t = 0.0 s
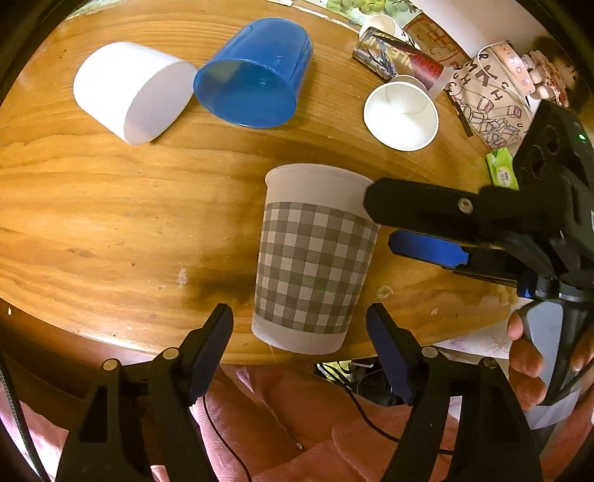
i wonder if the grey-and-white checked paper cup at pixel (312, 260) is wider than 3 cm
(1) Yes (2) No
1
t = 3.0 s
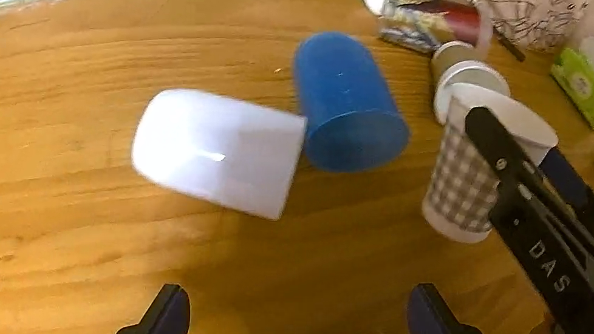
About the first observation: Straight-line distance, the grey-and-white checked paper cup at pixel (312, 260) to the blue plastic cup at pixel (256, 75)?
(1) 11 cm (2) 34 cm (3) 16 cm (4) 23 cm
1
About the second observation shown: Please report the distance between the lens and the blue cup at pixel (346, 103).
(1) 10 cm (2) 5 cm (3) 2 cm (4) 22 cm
4
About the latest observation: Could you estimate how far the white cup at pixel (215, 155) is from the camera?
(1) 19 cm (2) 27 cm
1
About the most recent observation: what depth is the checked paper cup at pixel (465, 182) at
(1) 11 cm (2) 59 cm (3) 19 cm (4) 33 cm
3
